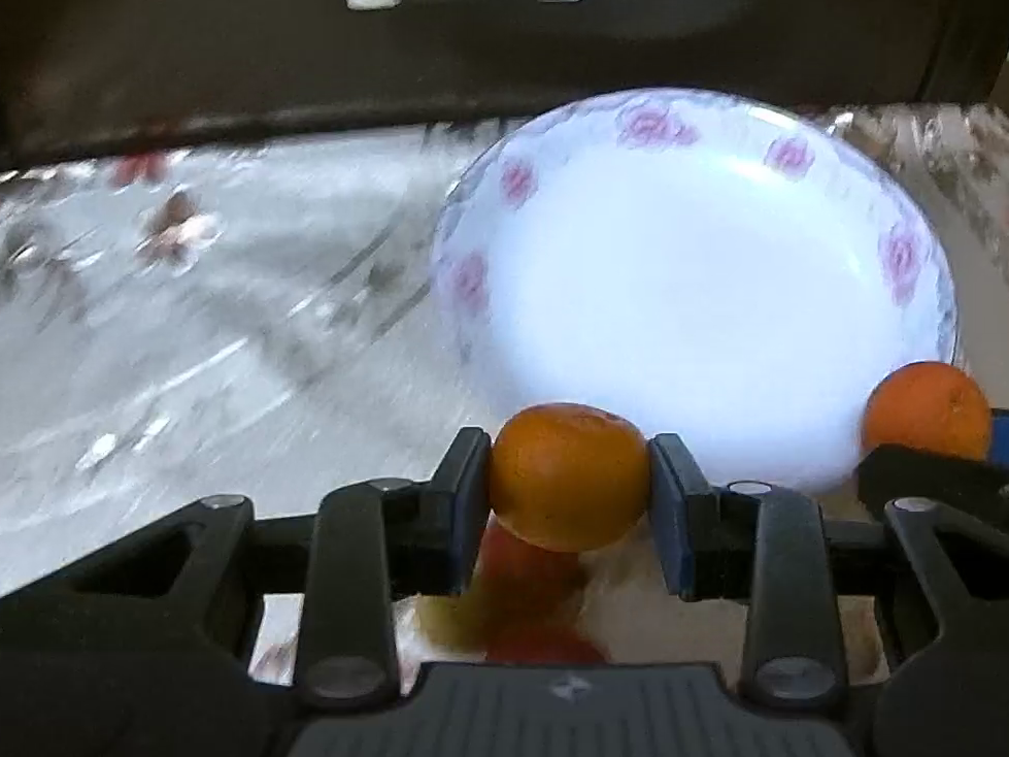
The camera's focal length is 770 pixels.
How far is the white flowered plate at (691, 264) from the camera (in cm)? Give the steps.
Real span ≈ 17.8 cm
Edges: (448, 201), (946, 359)
Span in the image = √((946 − 448)² + (359 − 201)²) = 522 px
Distance from the camera = focal length × real span / span in the image = 770 × 17.8 / 522 = 26.3 cm
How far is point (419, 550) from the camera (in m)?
0.100
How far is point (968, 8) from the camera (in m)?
0.315
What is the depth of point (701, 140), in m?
0.310
